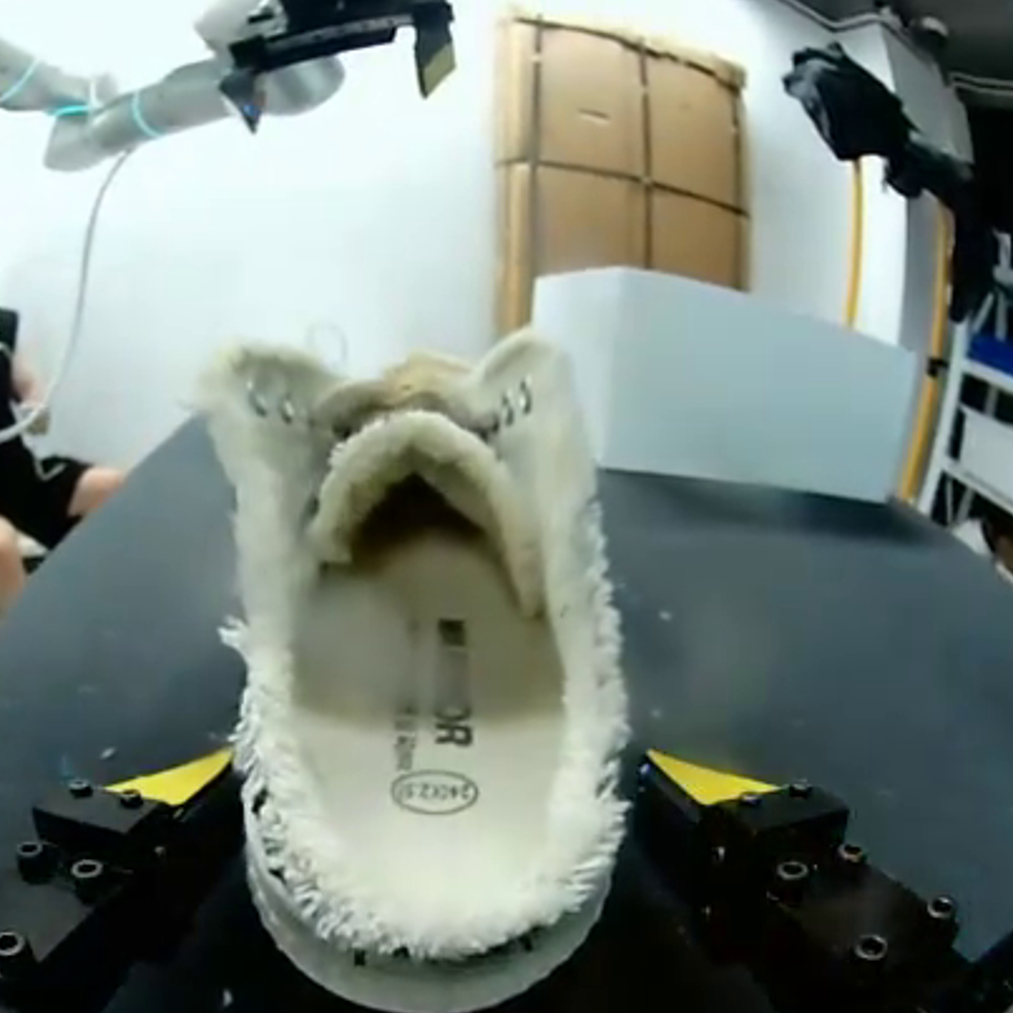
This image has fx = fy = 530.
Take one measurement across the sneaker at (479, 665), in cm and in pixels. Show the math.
Real span ~ 6.7 cm
Edge pixels: (245, 690), (623, 650)
Span in pixels = sqrt((623 - 245)**2 + (690 - 650)**2) = 380 px
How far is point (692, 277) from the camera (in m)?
1.275
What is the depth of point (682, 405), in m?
0.331
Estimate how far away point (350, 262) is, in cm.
129.9
